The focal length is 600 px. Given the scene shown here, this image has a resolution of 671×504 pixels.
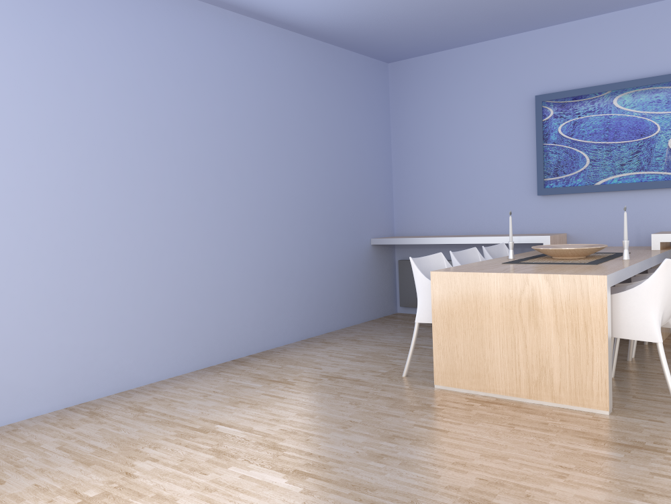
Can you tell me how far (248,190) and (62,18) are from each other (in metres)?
1.77

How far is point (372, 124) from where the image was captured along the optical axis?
6151 millimetres

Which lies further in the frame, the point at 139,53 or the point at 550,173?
the point at 550,173

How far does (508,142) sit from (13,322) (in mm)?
4396

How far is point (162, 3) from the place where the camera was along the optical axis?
4.11m

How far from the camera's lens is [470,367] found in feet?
11.5

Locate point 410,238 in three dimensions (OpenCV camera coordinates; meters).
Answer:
(0.74, -0.13, 5.85)

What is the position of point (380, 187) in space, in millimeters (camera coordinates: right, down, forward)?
(470, -682, 6269)

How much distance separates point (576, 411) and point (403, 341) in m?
2.06

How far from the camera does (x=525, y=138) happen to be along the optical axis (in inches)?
219

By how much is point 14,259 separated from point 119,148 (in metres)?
0.97

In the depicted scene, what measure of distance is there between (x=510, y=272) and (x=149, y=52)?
2762mm

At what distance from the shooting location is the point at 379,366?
423 centimetres

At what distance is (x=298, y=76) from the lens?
523 cm

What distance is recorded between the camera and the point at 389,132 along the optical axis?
6416 mm

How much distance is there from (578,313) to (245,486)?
1.88 meters

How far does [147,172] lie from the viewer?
402cm

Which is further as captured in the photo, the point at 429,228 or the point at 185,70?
the point at 429,228

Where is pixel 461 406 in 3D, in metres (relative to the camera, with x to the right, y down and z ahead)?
(0.69, 0.85, 3.28)

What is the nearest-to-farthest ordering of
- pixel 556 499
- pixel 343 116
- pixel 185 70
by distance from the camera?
1. pixel 556 499
2. pixel 185 70
3. pixel 343 116

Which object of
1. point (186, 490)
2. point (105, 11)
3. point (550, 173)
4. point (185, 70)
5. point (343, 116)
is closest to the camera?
point (186, 490)

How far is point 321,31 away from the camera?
5201mm

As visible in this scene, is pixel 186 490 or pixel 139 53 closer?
pixel 186 490
